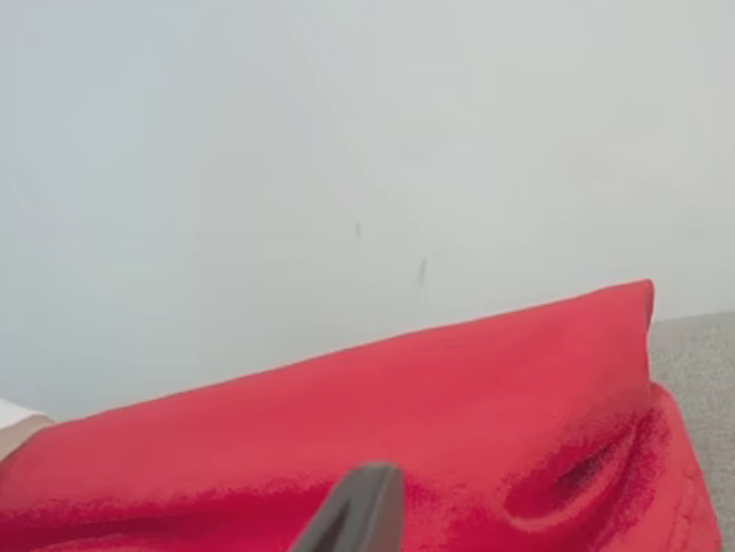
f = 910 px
(1) How far is the spot at pixel (666, 134) to the spot at pixel (702, 123)?
1. 0.9 inches
2. 1.4 inches
Solution: 1
(2) How far is the spot at pixel (616, 219) from where the picture was taken?
1. 22.8 inches
2. 11.7 inches
Solution: 1
(3) Find which of the spot at pixel (702, 123) and the spot at pixel (92, 518) lies farther from the camera.
1. the spot at pixel (92, 518)
2. the spot at pixel (702, 123)
Solution: 2
(4) Say how far the spot at pixel (180, 523) is from the spot at pixel (616, 219).
1. 30.0 inches
2. 15.6 inches
Solution: 2
(5) please estimate depth for the spot at pixel (65, 246)
1. 75.9 inches
2. 44.9 inches
3. 26.6 inches
Solution: 3
(6) What is the depth separation between the spot at pixel (565, 483) and the spot at pixel (666, 134), the farther of the two?
1. 11.9 inches
2. 6.0 inches
3. 23.6 inches
Solution: 1
(7) depth from camera for the spot at pixel (180, 523)
1. 10.2 inches
2. 6.3 inches
Solution: 1
(8) How far is the spot at pixel (92, 518) to the spot at pixel (565, 483)?
1. 5.2 inches
2. 15.7 inches
3. 27.5 inches
4. 9.0 inches
Solution: 1
